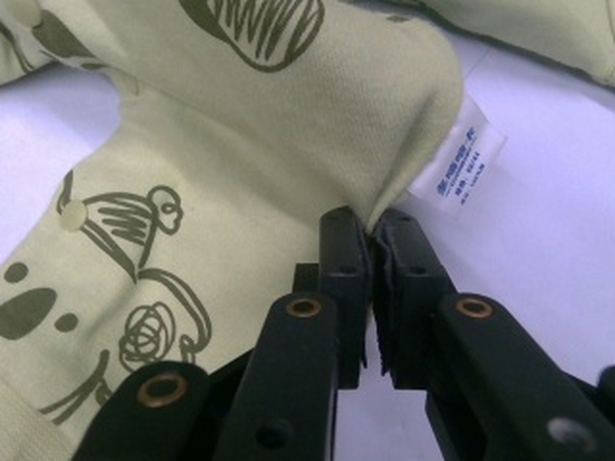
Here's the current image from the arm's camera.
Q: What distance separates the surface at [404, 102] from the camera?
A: 91 mm.
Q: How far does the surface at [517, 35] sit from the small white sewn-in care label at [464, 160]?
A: 67 mm.
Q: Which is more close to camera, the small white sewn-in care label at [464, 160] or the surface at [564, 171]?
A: The small white sewn-in care label at [464, 160].
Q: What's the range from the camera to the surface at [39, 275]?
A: 119 mm.
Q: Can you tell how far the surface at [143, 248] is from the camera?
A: 119 mm.
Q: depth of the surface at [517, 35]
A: 138 mm.
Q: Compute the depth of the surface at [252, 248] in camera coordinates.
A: 115 mm.
